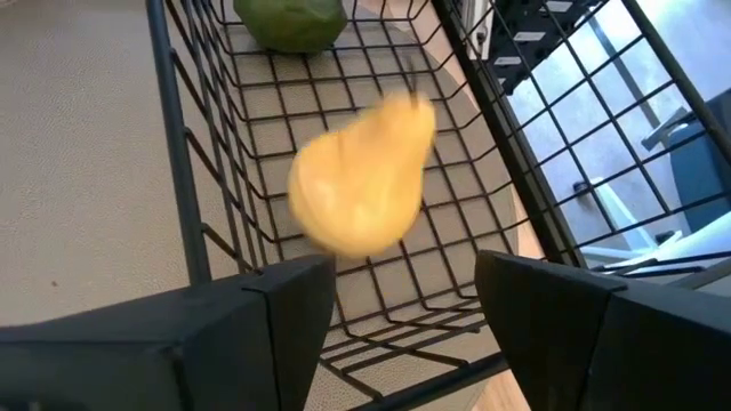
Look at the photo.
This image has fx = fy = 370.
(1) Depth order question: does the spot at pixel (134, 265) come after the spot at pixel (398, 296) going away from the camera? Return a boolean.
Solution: false
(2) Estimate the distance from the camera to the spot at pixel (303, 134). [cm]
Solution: 26.2 cm
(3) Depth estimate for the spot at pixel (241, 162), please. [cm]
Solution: 23.7 cm
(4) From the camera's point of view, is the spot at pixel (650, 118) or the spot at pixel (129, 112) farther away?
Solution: the spot at pixel (650, 118)
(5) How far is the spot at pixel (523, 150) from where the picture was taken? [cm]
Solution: 28.4 cm
